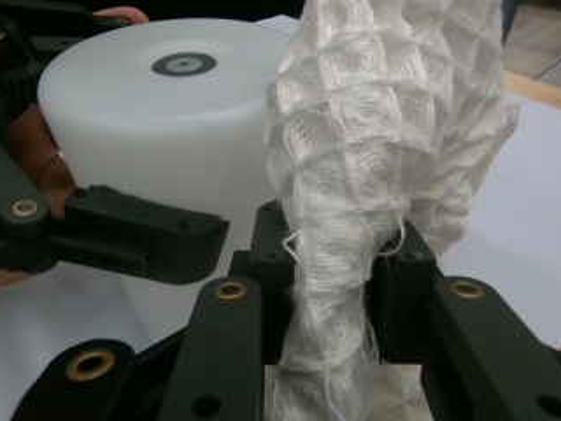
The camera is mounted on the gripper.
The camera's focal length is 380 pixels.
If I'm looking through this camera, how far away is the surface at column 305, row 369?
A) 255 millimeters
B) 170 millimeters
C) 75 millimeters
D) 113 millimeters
C
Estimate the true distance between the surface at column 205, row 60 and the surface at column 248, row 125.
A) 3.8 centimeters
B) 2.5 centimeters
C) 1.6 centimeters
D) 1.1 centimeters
A
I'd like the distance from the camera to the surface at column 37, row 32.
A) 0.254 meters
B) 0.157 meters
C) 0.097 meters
B
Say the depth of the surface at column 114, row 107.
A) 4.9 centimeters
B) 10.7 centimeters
B
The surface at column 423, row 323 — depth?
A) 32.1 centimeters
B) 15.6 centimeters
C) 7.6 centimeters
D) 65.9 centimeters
C
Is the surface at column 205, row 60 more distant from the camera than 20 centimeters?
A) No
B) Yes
A
